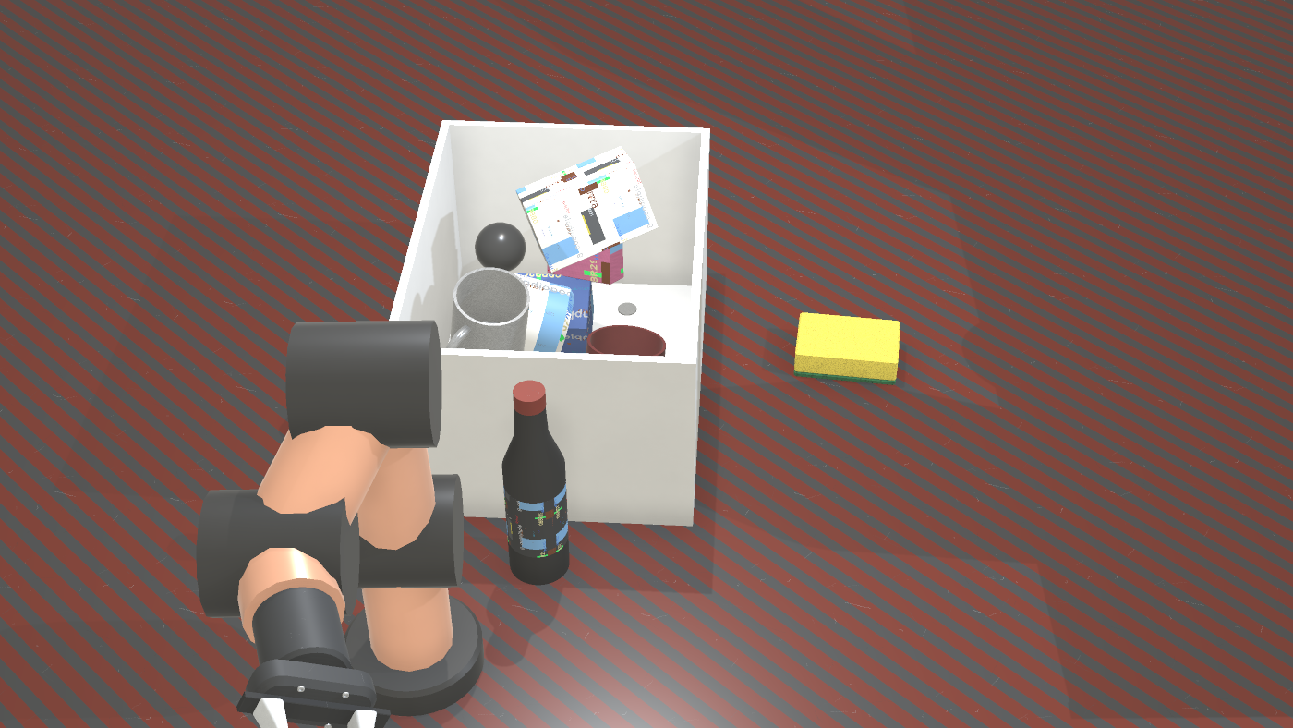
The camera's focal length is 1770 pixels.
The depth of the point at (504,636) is 1.70 m.
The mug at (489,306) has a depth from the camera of 1.83 m.
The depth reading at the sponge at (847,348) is 1.97 m.
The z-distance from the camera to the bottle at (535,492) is 1.66 m.
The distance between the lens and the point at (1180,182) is 2.27 m.
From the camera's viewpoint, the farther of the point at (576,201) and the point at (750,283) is the point at (750,283).
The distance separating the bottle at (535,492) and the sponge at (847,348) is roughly 0.47 m.
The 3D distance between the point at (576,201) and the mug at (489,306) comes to 0.14 m.
